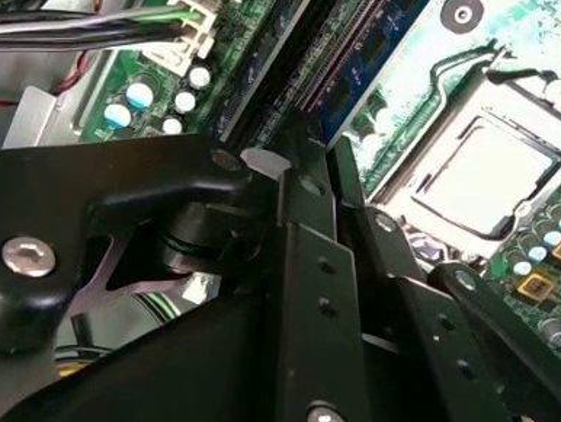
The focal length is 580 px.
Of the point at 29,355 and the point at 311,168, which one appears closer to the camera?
the point at 29,355

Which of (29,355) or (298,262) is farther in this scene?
(298,262)

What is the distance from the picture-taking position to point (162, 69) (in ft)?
0.545

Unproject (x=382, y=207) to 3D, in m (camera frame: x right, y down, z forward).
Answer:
(0.034, -0.001, 0.191)

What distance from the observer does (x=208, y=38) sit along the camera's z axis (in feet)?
0.479

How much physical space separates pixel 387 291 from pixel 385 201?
0.289 ft

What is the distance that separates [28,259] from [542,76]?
155 mm

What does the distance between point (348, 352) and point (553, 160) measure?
0.133m

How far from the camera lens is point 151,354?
7.3 centimetres

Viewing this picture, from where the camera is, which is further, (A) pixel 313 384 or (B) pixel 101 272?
(B) pixel 101 272

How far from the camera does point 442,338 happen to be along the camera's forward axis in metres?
0.091

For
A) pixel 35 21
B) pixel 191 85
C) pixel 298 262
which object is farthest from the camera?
pixel 191 85

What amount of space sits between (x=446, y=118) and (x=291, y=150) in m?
0.064

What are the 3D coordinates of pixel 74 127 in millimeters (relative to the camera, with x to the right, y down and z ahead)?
(-68, -28, 188)

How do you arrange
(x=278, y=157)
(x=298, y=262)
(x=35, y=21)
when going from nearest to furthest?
(x=298, y=262) → (x=35, y=21) → (x=278, y=157)

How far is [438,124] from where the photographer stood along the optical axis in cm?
17.7

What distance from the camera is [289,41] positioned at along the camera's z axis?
0.159 metres

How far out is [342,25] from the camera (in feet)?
0.522

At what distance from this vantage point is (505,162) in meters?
0.182

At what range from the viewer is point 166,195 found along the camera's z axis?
0.098 metres

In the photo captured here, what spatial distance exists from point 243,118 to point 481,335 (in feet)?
0.302

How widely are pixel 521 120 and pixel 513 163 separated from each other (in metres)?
0.014

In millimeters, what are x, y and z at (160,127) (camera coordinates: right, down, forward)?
(-36, -25, 171)
